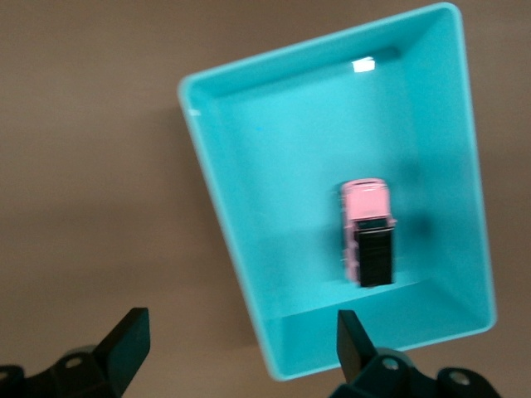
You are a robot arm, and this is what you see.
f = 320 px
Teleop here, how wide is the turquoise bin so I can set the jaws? roughly 238 mm
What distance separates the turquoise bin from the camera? About 370 mm from the camera.
